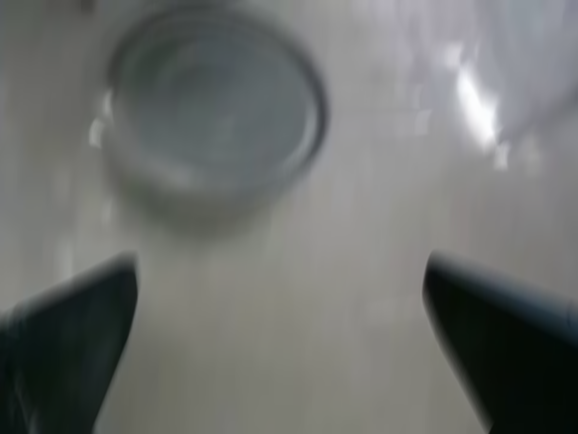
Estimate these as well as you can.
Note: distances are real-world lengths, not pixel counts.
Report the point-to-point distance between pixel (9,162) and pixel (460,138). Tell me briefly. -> Somewhere around 22.7 centimetres.
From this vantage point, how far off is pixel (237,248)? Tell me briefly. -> The depth is 16.4 centimetres.
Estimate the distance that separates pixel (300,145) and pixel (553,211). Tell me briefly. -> Roughly 16.6 centimetres in a straight line.
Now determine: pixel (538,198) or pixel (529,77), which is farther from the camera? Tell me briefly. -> Pixel (529,77) is deeper.
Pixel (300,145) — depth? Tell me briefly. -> I'd say 15.0 centimetres.
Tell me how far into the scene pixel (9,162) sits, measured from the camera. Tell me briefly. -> Its depth is about 14.6 centimetres.
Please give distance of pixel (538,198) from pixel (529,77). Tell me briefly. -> I get 9.3 centimetres.
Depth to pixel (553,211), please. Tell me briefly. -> 23.2 centimetres from the camera.
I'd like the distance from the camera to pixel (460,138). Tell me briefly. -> It's roughly 23.1 centimetres from the lens.
